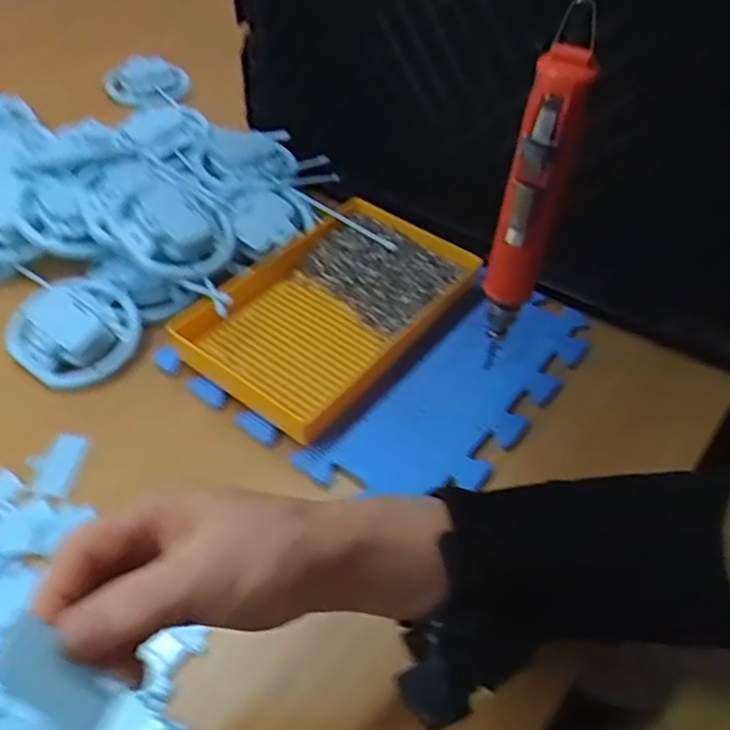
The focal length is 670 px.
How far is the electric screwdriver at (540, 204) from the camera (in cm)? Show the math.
Opposite edges: (570, 44), (488, 368)
Real span across the line of sight ≈ 20.6 cm
Apparent span = √((570 - 488)² + (368 - 44)²) = 334 px
Depth = focal length · real span / apparent span = 670 · 20.6 / 334 = 41.3 cm
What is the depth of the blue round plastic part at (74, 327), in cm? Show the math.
Opposite edges: (5, 334), (142, 334)
Real span across the line of sight ≈ 11.4 cm
Apparent span = 142 - 5 = 137 px
Depth = focal length · real span / apparent span = 670 · 11.4 / 137 = 55.8 cm
